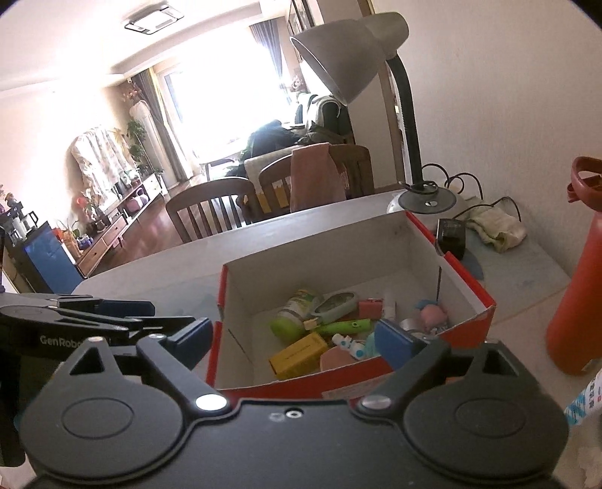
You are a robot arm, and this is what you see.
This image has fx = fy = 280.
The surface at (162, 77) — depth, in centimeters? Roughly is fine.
375
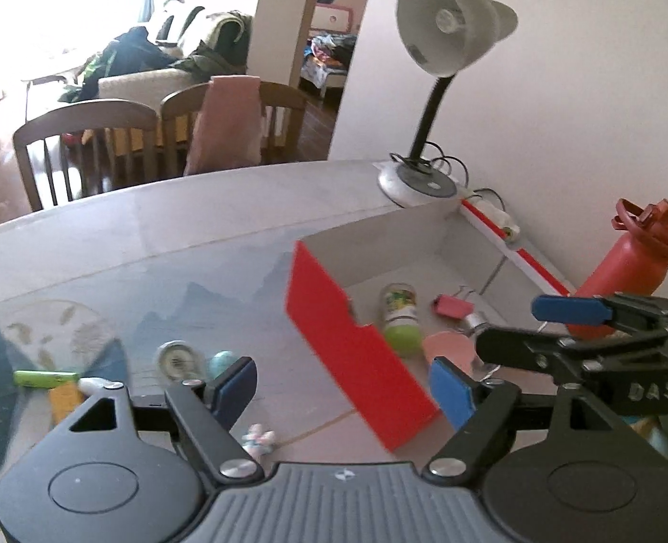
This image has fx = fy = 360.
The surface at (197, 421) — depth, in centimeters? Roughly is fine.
8
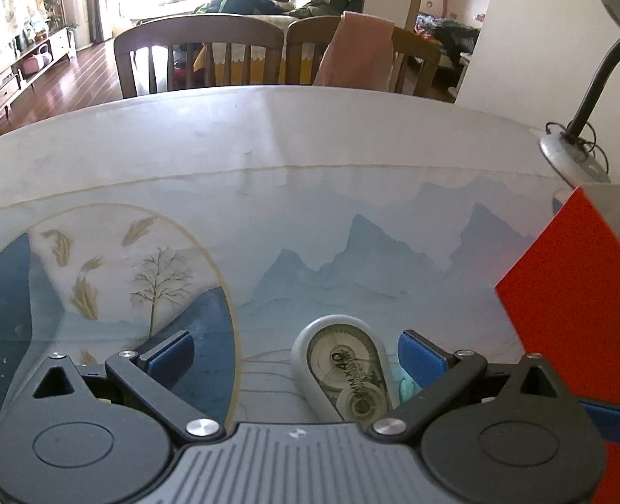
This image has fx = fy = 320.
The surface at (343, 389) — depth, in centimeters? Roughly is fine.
15
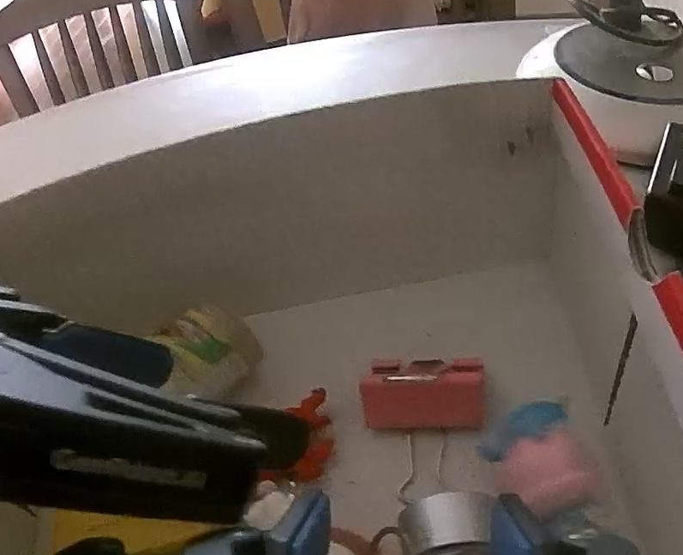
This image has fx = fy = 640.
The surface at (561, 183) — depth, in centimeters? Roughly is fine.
26
